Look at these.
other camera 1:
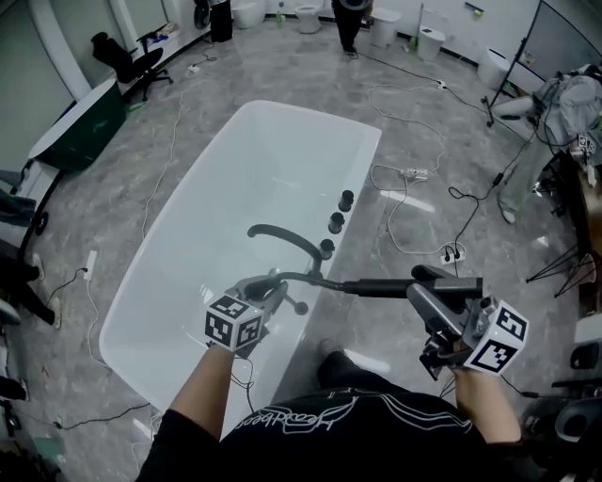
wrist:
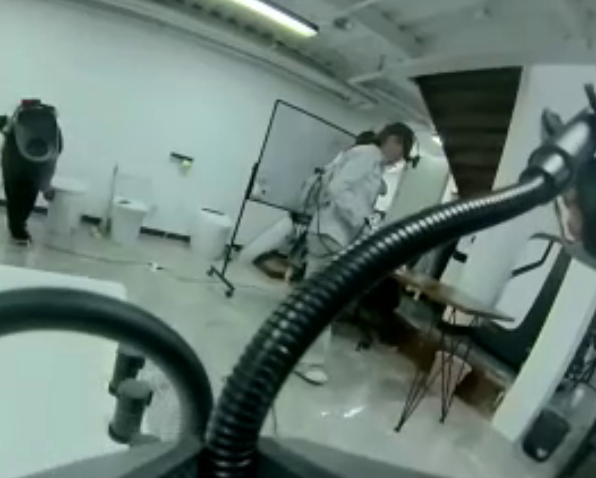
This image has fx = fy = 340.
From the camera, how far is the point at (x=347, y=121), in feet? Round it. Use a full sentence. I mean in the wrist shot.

The camera's distance to the point at (x=347, y=121) comes out to 15 ft.

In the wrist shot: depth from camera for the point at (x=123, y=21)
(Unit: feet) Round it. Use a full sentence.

The point at (x=123, y=21) is at a depth of 10 ft.

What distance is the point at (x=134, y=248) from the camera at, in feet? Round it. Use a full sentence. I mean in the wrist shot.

The distance from the camera to the point at (x=134, y=248) is 10 ft.

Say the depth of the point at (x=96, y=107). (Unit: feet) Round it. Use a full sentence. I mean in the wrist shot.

The point at (x=96, y=107) sits 10 ft from the camera.

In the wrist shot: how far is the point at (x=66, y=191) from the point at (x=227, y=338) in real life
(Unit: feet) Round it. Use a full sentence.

The distance of the point at (x=227, y=338) from the point at (x=66, y=191) is about 6 ft.

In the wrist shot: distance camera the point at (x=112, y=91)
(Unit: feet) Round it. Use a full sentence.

The point at (x=112, y=91) sits 10 ft from the camera.

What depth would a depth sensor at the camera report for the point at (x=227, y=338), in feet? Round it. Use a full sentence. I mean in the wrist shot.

The range from the camera to the point at (x=227, y=338) is 6 ft.

